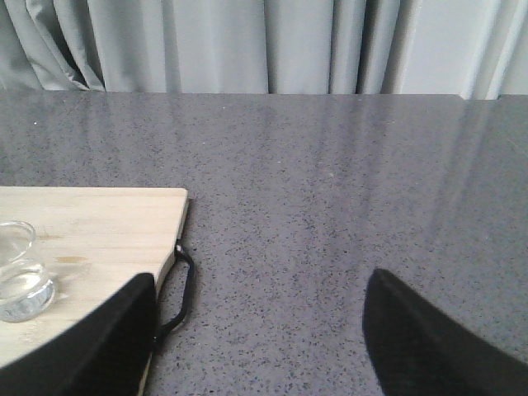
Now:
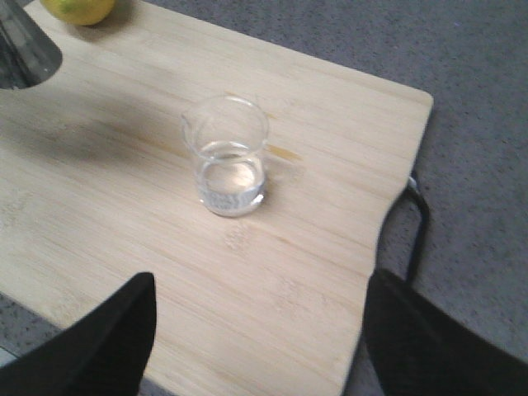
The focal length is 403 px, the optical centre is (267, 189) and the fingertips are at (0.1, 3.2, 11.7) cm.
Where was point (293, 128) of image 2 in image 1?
[78, 239]
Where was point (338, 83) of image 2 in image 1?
[113, 199]
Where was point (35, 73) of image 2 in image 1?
out of view
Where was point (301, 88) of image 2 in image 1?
[83, 211]
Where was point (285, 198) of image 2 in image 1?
[75, 290]
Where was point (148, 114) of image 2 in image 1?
out of view
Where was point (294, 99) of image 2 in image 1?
[77, 219]
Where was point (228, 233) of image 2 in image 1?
[25, 332]
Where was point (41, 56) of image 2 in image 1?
out of view
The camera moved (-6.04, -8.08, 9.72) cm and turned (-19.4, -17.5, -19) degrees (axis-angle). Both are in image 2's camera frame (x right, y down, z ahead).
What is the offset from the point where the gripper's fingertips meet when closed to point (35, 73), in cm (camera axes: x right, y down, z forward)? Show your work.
In image 1: out of view, so can't triangulate
Depth ≈ 22.4 cm
Right of the camera = (x − centre x) × depth / focal length = (35 − 267) × 22.4 / 403 = -12.9 cm
Down from the camera = (y − centre y) × depth / focal length = (73 − 189) × 22.4 / 403 = -6.4 cm
From the fingertips = (right, down, depth) − fingertips = (-12.9, -6.4, 22.4) − (0.1, 3.2, 11.7) = (-13.0, -9.6, 10.7) cm
Would closing now pinch that exact spot? no
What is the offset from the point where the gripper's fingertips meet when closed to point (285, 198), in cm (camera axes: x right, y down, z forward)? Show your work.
In image 1: (75, 290)
Lens distortion: small
Corrected for the turn = (75, 290) rotated by (19.4, 17.5, 19) degrees = (212, 108)
Disparity in y = 108 − 198 = -90 px
Pixels from centre = 108 − 189 = -81 px
Depth = (focal length × move down − pixels from centre × move ahead) / disparity = (403 × (-8.08) − (-81) × 9.72) / (-90) = (-3256.24 − (-787.32)) / (-90) = -2468.92 / (-90) = 27.4 cm
Right of the camera = (x − centre x) × depth / focal length = (285 − 267) × 27.4 / 403 = 1.2 cm
Down from the camera = (y − centre y) × depth / focal length = (198 − 189) × 27.4 / 403 = 0.6 cm
From the fingertips = (right, down, depth) − fingertips = (1.2, 0.6, 27.4) − (0.1, 3.2, 11.7) = (1.1, -2.6, 15.7) cm
Would closing now pinch that exact spot? no
